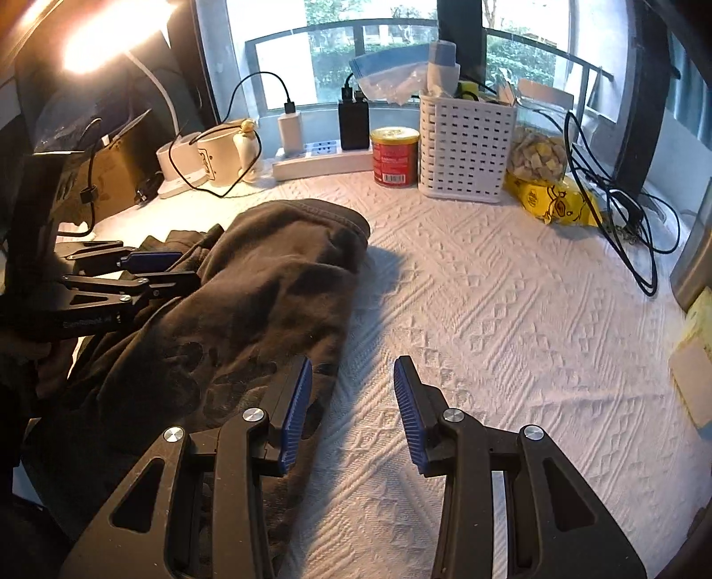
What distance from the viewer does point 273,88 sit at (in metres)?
1.514

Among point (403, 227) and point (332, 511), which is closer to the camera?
point (332, 511)

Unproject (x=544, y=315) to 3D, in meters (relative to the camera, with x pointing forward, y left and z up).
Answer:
(0.169, -0.144, -0.018)

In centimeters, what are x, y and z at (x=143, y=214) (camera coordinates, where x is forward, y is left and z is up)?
(33.6, 33.5, 12.4)

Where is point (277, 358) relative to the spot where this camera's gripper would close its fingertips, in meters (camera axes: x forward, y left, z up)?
(0.021, 0.044, -0.002)

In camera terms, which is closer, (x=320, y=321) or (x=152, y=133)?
(x=320, y=321)

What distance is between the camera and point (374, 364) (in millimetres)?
165

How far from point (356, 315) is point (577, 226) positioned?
0.273 metres

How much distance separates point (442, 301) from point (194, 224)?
0.963 ft

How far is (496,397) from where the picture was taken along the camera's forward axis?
0.139 m

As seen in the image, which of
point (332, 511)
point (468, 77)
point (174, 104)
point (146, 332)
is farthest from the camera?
point (174, 104)

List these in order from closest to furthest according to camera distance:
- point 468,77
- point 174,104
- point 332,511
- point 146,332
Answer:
point 332,511
point 146,332
point 468,77
point 174,104

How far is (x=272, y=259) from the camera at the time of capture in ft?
0.559

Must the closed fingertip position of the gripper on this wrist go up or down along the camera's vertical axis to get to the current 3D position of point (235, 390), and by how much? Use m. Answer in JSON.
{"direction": "down", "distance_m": 0.020}

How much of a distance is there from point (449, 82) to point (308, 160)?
7.85 inches

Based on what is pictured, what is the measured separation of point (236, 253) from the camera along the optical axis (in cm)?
18.7

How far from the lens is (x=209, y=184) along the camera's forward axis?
0.363 metres

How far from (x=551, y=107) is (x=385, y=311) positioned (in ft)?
0.846

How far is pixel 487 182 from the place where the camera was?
0.821 ft

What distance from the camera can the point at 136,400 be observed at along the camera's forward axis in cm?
12.0

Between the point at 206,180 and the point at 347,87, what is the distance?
10.25 inches

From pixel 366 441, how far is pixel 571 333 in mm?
164

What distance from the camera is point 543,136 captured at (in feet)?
0.641

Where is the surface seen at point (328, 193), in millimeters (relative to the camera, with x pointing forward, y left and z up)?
(305, 27, 113)

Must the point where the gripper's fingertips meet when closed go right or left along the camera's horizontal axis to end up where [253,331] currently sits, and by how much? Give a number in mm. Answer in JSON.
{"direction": "left", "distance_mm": 59}

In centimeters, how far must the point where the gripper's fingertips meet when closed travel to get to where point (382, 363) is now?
4.1
